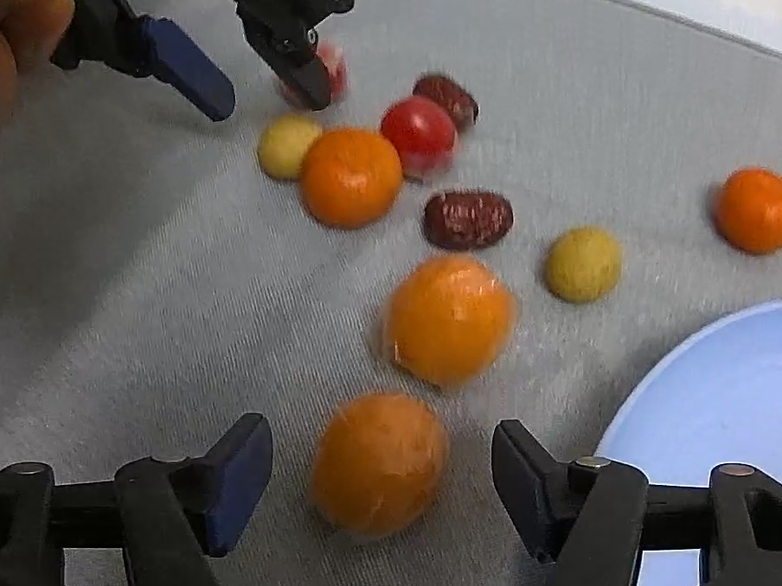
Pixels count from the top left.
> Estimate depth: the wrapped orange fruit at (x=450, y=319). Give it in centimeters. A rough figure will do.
Depth: 19cm.
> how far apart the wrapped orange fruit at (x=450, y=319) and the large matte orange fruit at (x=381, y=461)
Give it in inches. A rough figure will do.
roughly 2in
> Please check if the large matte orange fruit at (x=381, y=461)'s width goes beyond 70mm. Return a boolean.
False
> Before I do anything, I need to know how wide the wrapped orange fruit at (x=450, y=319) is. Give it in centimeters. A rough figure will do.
Looks like 4cm.
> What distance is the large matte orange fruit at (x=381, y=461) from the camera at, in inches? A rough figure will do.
Its depth is about 6in.
